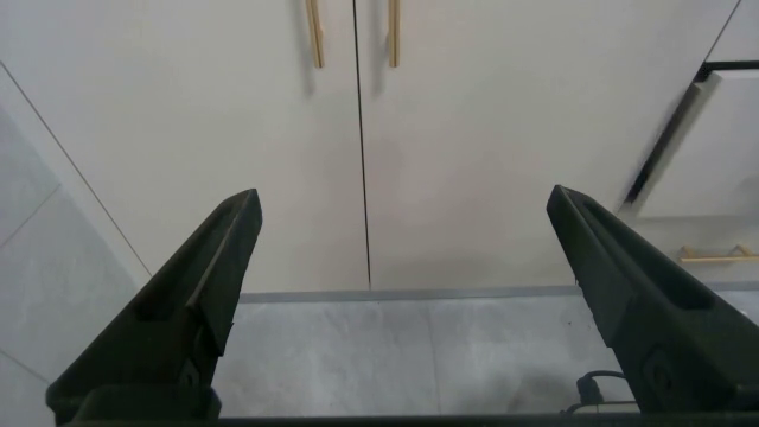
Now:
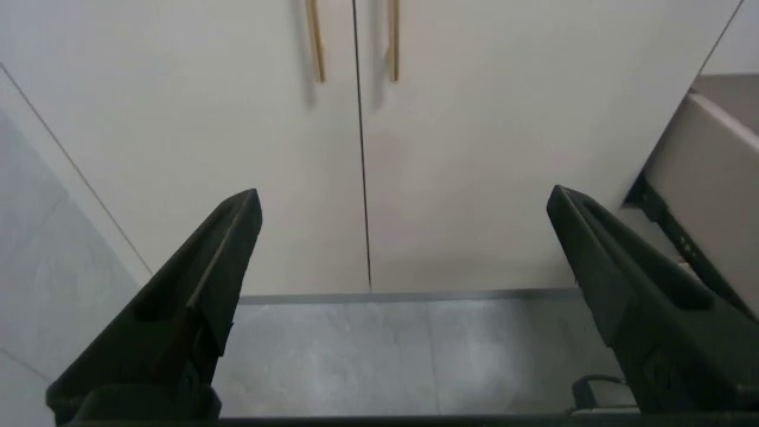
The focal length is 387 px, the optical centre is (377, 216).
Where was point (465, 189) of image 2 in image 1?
[466, 182]
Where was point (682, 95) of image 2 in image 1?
[687, 84]
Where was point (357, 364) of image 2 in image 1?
[356, 364]
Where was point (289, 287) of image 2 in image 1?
[287, 285]
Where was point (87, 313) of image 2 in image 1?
[79, 310]
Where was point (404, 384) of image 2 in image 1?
[405, 384]
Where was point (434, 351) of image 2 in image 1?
[435, 350]
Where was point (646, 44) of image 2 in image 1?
[651, 30]
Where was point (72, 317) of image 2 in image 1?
[64, 313]
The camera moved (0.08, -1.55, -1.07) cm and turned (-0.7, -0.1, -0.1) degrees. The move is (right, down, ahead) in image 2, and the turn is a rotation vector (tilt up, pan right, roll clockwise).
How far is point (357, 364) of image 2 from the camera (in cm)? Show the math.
Match in image 1: (356, 364)
Lens distortion: small
Without the rotation = (356, 364) rotated by (0.7, 0.1, 0.1) degrees = (357, 359)
Shift in y = 359 − 364 = -5 px, too small to triangulate
Estimated depth ≈ 73.2 cm
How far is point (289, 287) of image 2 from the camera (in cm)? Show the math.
Match in image 1: (287, 285)
Lens distortion: small
Without the rotation = (287, 285) rotated by (0.7, 0.1, 0.1) degrees = (288, 280)
Shift in y = 280 − 287 = -7 px, too small to triangulate
Estimated depth ≈ 70.0 cm
